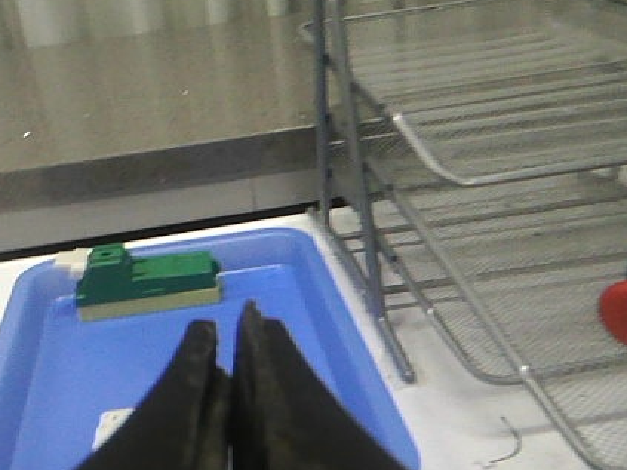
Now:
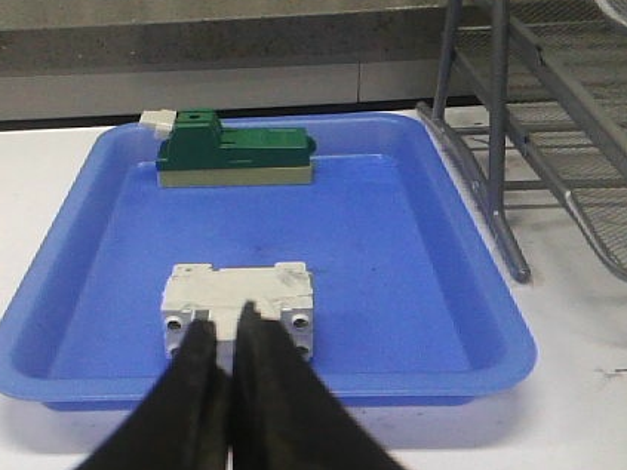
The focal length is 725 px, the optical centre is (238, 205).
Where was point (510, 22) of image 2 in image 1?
[365, 161]
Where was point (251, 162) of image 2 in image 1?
[162, 289]
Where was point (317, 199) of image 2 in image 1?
[226, 317]
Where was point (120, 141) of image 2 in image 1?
[39, 281]
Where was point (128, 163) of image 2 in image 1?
[48, 301]
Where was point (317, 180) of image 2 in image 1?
[226, 297]
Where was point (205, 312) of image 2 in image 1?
hidden
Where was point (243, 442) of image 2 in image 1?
on the gripper
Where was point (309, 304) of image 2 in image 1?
hidden
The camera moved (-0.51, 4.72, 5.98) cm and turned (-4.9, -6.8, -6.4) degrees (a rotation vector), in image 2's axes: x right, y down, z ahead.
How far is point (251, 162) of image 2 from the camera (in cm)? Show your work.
Match in image 1: (162, 289)
Lens distortion: small
Without the rotation = (162, 289) rotated by (4.9, 6.8, 6.4) degrees = (243, 222)
Parallax in y = 222 − 162 = 60 px
Pixels from centre = 222 − 205 = 17 px
Depth = (focal length × move down − pixels from centre × move ahead) ÷ parallax = (725 × 4.72 − 17 × 5.98) ÷ 60 = (3422 − 101.66) ÷ 60 = 3320.34 ÷ 60 = 55.3 cm
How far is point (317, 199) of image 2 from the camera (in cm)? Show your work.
Match in image 1: (226, 317)
Lens distortion: small
Without the rotation = (226, 317) rotated by (4.9, 6.8, 6.4) degrees = (303, 257)
Parallax in y = 257 − 199 = 58 px
Pixels from centre = 257 − 205 = 52 px
Depth = (focal length × move down − pixels from centre × move ahead) ÷ parallax = (725 × 4.72 − 52 × 5.98) ÷ 58 = (3422 − 310.96) ÷ 58 = 3111.04 ÷ 58 = 53.6 cm
